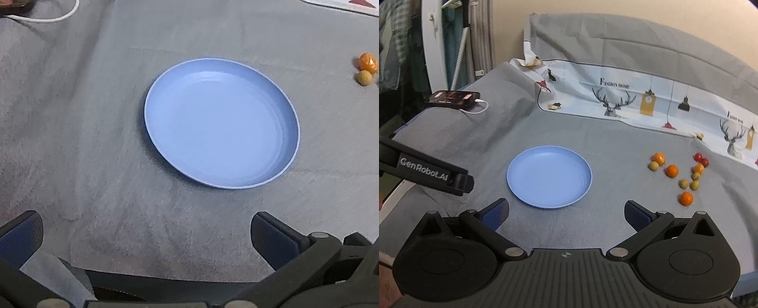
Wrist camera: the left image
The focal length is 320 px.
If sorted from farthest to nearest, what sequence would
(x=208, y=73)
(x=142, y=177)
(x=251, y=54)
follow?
(x=251, y=54), (x=208, y=73), (x=142, y=177)

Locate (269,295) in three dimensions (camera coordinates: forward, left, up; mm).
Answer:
(68, -19, -33)

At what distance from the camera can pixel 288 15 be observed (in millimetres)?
556

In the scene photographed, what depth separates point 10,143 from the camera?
248 millimetres

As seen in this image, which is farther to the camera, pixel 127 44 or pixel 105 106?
pixel 127 44

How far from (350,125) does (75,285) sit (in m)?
0.422

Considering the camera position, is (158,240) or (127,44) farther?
(127,44)

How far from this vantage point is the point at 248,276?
32.3 centimetres

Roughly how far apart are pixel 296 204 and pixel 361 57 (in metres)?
0.324

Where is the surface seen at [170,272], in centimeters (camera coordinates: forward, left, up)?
(31.6, 1.7, -12.3)

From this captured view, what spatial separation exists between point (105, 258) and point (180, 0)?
460 millimetres

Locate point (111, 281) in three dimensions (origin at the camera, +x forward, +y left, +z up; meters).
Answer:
(0.311, 0.079, -0.136)

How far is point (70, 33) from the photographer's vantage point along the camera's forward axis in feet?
1.122

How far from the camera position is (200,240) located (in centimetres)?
33.5

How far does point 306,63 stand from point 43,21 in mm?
410

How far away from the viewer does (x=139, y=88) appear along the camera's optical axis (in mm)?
421

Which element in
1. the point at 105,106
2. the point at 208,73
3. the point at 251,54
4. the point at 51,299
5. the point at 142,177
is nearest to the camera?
the point at 51,299

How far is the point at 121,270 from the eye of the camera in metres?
0.308

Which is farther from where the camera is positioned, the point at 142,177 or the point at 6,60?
the point at 142,177

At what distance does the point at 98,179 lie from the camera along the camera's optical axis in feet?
1.139

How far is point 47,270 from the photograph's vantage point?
0.803 feet

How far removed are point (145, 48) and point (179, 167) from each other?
0.709 ft

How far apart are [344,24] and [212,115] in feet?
1.312
